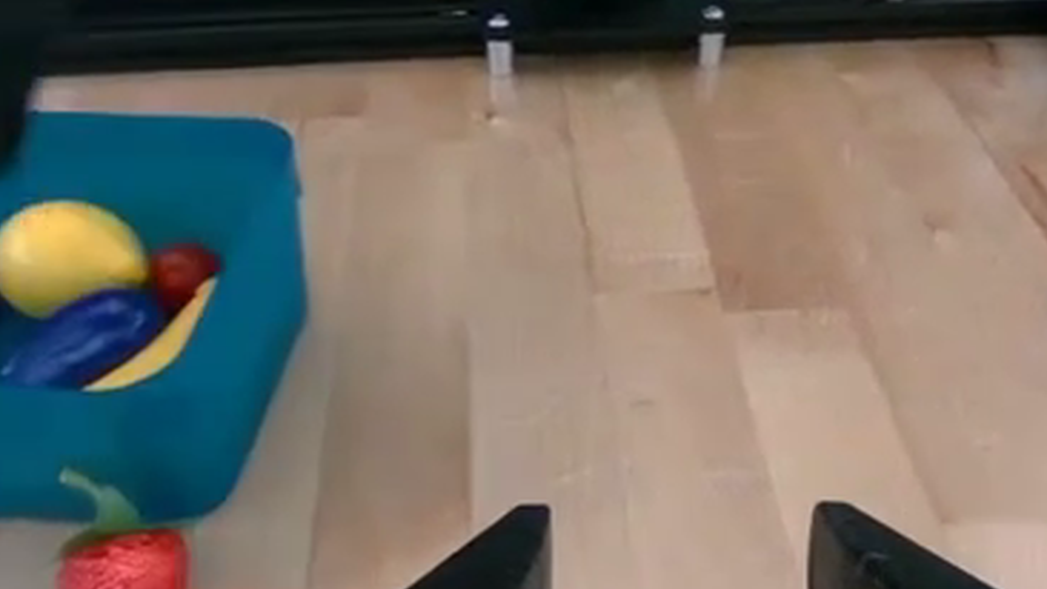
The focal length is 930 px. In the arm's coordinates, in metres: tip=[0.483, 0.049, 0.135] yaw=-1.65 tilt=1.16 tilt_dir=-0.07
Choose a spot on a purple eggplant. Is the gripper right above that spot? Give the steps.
Purple eggplant: at (98, 330)
Going straight down, the gripper lands: below the picture
Offset right in the picture: about -0.166 m
Offset up in the picture: about 0.150 m
Picture right, in the arm's axes = (cos(yaw), sin(yaw)) = (cos(-1.65), sin(-1.65)) = (-0.079, -0.997)
Picture up, in the arm's axes = (-sin(yaw), cos(yaw)) = (0.997, -0.079)
Move = offset right * picture right + offset up * picture up = -0.166 * (-0.079, -0.997) + 0.150 * (0.997, -0.079) = (0.163, 0.154) m
New position = tip + move = (0.483, 0.049) + (0.163, 0.154) = (0.646, 0.203) m
Distance to move = sqrt(0.163^2 + 0.154^2) = 0.224 m
Lined up (within 0.02 m)? 0.224 >= 0.02, so no
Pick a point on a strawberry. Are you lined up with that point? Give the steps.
Strawberry: at (124, 561)
Going straight down, the gripper lands: below the picture
Offset right in the picture: about -0.132 m
Offset up in the picture: about 0.071 m
Picture right, in the arm's axes = (cos(yaw), sin(yaw)) = (cos(-1.65), sin(-1.65)) = (-0.079, -0.997)
Picture up, in the arm's axes = (-sin(yaw), cos(yaw)) = (0.997, -0.079)
Move = offset right * picture right + offset up * picture up = -0.132 * (-0.079, -0.997) + 0.071 * (0.997, -0.079) = (0.081, 0.126) m
New position = tip + move = (0.483, 0.049) + (0.081, 0.126) = (0.564, 0.175) m
Distance to move = sqrt(0.081^2 + 0.126^2) = 0.150 m
Lined up (within 0.02 m)? 0.150 >= 0.02, so no
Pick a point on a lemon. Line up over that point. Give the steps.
Lemon: at (67, 255)
Going straight down, the gripper lands: below the picture
Offset right in the picture: about -0.187 m
Offset up in the picture: about 0.180 m
Picture right, in the arm's axes = (cos(yaw), sin(yaw)) = (cos(-1.65), sin(-1.65)) = (-0.079, -0.997)
Picture up, in the arm's axes = (-sin(yaw), cos(yaw)) = (0.997, -0.079)
Move = offset right * picture right + offset up * picture up = -0.187 * (-0.079, -0.997) + 0.180 * (0.997, -0.079) = (0.194, 0.172) m
New position = tip + move = (0.483, 0.049) + (0.194, 0.172) = (0.677, 0.221) m
Distance to move = sqrt(0.194^2 + 0.172^2) = 0.259 m
Lined up already (within 0.02 m)? 0.259 >= 0.02, so no
